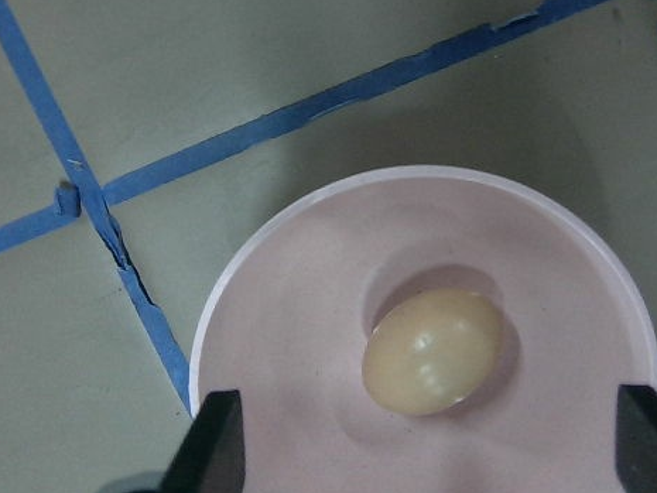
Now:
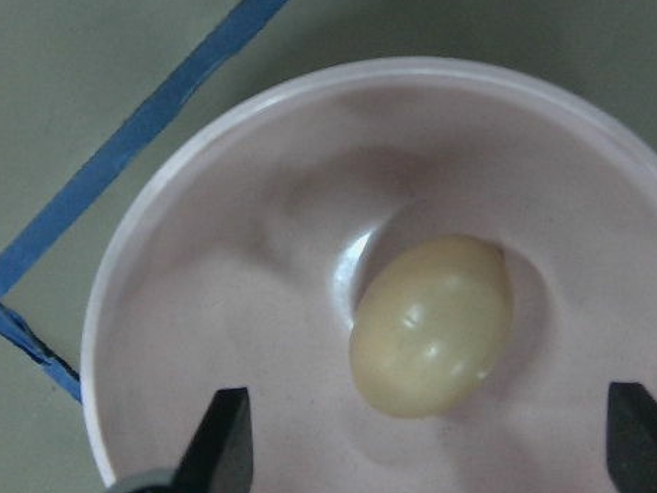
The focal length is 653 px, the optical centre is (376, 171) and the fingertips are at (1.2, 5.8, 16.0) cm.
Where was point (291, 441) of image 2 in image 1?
[294, 397]
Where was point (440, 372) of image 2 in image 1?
[426, 386]
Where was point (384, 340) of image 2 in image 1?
[397, 349]
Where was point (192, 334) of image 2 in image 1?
[262, 292]
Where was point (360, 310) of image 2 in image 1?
[387, 319]
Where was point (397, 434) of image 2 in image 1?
[371, 419]
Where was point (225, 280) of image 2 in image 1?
[295, 263]
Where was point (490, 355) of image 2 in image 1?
[468, 388]
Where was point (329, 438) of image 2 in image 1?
[321, 404]
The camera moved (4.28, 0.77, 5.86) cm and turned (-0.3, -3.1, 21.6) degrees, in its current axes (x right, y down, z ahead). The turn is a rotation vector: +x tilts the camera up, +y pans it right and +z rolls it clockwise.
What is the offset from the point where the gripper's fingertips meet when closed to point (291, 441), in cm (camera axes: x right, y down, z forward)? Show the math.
In image 1: (294, 397)
Lens distortion: small
Without the rotation = (294, 397) rotated by (0.3, 3.1, -21.6) degrees = (417, 401)
Disparity in x = 417 - 291 = 126 px
Pixels from centre = 417 - 376 = 41 px
Depth = (focal length · move right - pixels from centre · move ahead) / disparity = (653 · 4.28 - 41 · 5.86) / 126 = (2794.84 - 240.26) / 126 = 2554.58 / 126 = 20.3 cm
Right of the camera = (x - centre x) · depth / focal length = (291 - 376) · 20.3 / 653 = -2.6 cm
Down from the camera = (y - centre y) · depth / focal length = (441 - 171) · 20.3 / 653 = 8.4 cm
Offset = (right, down, depth) - fingertips = (-2.6, 8.4, 20.3) - (1.2, 5.8, 16.0) = (-3.8, 2.6, 4.3) cm
Between the fingers? no
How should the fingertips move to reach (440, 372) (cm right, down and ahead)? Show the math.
In image 1: (426, 386)
Lens distortion: small
Without the rotation = (426, 386) rotated by (0.3, 3.1, -21.6) degrees = (537, 344)
Disparity in x = 537 - 440 = 97 px
Pixels from centre = 537 - 376 = 161 px
Depth = (focal length · move right - pixels from centre · move ahead) / disparity = (653 · 4.28 - 161 · 5.86) / 97 = (2794.84 - 943.46) / 97 = 1851.38 / 97 = 19.1 cm
Right of the camera = (x - centre x) · depth / focal length = (440 - 376) · 19.1 / 653 = 1.9 cm
Down from the camera = (y - centre y) · depth / focal length = (372 - 171) · 19.1 / 653 = 5.9 cm
Offset = (right, down, depth) - fingertips = (1.9, 5.9, 19.1) - (1.2, 5.8, 16.0) = (0.7, 0.1, 3.1) cm
Between the fingers? no
